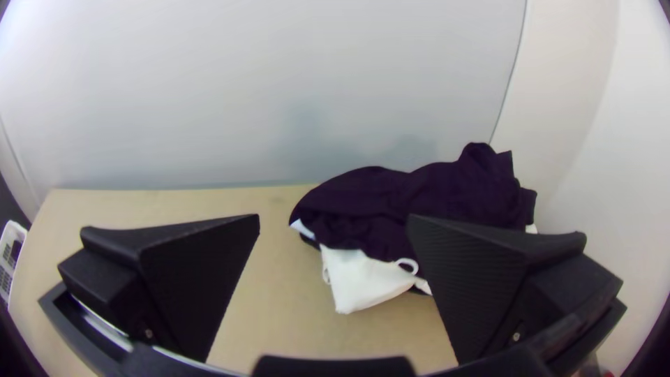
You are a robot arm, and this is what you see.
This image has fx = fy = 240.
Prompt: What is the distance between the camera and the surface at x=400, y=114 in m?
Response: 0.503 metres.

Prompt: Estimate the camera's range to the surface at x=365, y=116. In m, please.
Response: 0.491 metres.

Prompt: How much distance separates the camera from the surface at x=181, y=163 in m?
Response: 0.461 metres.

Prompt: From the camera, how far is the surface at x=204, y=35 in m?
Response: 0.327 metres.

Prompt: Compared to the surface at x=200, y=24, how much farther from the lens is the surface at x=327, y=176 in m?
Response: 0.252 metres.

